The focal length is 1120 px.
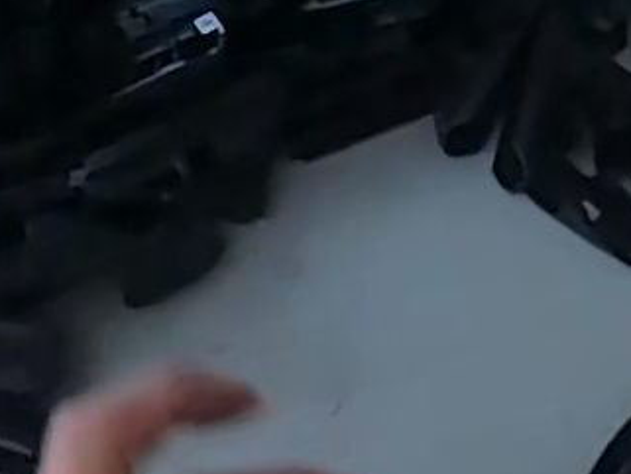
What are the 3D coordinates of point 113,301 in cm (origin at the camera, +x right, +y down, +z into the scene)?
(-6.1, 2.0, 34.3)

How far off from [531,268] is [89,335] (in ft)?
0.446

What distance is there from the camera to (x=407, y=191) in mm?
368

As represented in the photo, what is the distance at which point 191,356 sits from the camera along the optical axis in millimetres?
341

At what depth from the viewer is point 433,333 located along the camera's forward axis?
1.125ft

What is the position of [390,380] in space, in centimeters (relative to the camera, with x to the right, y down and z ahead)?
(2.2, 4.3, 33.8)

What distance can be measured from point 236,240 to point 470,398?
0.090 metres

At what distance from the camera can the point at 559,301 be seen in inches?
13.42

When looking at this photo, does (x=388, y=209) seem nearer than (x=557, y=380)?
No

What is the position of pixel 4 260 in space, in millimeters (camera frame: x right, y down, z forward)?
(-91, 7, 329)

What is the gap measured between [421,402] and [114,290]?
99 millimetres

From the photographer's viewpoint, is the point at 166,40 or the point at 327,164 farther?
the point at 327,164

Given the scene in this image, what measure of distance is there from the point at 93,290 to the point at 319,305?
69 mm

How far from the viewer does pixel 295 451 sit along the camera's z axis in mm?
327

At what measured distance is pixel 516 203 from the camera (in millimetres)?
357

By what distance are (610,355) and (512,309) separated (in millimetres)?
32

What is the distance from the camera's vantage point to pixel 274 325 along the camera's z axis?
348 millimetres

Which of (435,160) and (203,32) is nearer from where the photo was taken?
(203,32)

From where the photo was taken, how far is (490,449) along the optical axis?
32.8 centimetres

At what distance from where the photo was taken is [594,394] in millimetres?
330

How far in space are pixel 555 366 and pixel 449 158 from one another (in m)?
0.079
